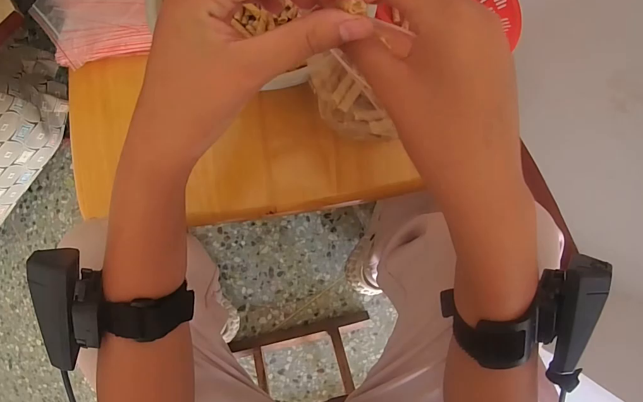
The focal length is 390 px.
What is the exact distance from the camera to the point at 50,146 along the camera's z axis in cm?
63.6

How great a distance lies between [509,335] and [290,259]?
2.069ft

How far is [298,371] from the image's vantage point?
31.41 inches

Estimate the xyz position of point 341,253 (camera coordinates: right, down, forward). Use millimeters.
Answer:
(41, 109, 802)

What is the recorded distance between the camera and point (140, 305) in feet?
0.629

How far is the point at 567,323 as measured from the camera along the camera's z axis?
0.613 feet

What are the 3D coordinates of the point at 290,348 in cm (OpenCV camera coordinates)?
(-6.4, 31.7, 79.3)

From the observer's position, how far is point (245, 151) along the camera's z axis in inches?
13.82

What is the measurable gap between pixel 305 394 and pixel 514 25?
808mm

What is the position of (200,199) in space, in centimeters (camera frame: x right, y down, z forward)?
(-11.1, -0.3, 34.8)

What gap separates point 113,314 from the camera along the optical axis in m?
0.186

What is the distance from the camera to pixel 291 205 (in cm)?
35.8

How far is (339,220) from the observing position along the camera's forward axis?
80.5 cm

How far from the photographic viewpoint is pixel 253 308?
0.786m
